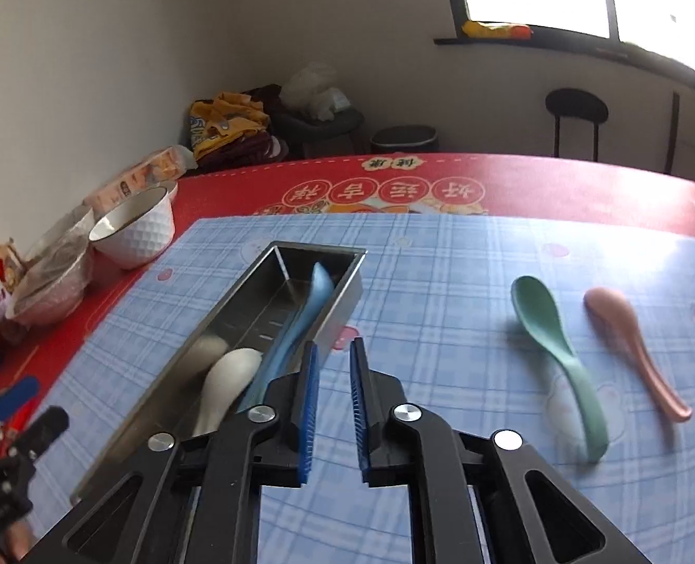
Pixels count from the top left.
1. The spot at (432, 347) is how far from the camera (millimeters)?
224 mm
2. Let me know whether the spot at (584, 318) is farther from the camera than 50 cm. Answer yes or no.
no
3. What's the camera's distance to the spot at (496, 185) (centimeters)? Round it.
38 cm
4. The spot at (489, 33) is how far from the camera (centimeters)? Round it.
78 cm
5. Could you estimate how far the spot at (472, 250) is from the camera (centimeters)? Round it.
30 cm
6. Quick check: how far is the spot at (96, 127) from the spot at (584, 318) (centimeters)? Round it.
101 cm
